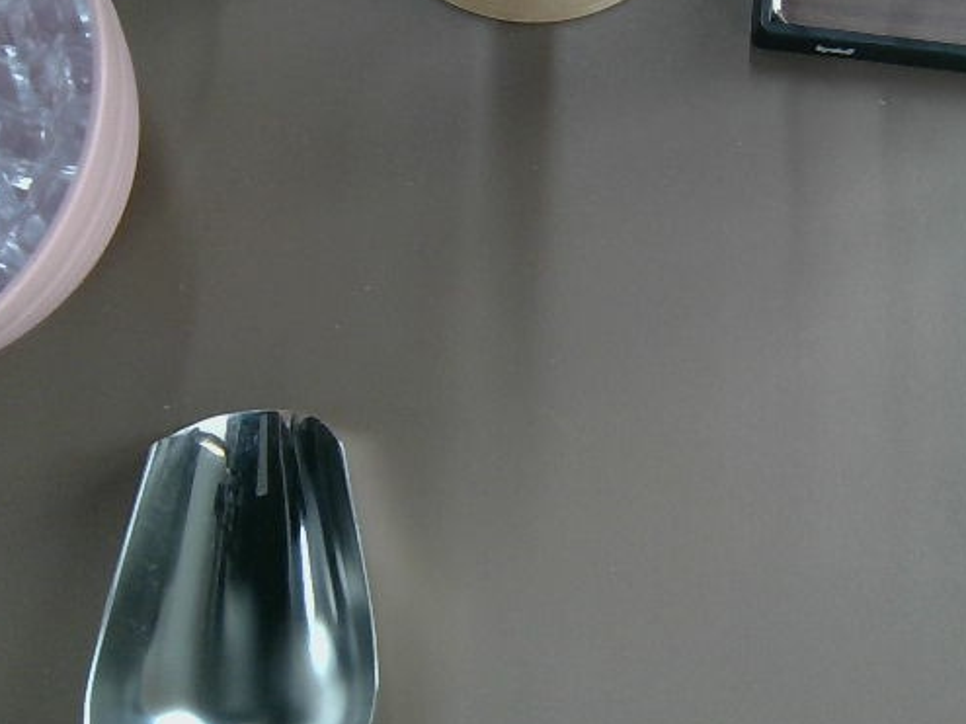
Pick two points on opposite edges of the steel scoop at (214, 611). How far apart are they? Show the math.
Physical size ≈ 8.8 cm
Edges: (106, 611), (369, 611)
Size in pixels = 369 − 106 = 263 px
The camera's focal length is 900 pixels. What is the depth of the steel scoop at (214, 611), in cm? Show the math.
Depth = focal length × physical size ÷ size in pixels = 900 × 8.8 ÷ 263 = 30.1 cm
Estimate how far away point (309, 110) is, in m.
0.359
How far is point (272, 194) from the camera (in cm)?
35.5
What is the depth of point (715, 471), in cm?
35.5
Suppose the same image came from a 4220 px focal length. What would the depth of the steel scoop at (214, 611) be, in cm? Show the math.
Depth = focal length × physical size ÷ size in pixels = 4220 × 8.8 ÷ 263 = 141.2 cm
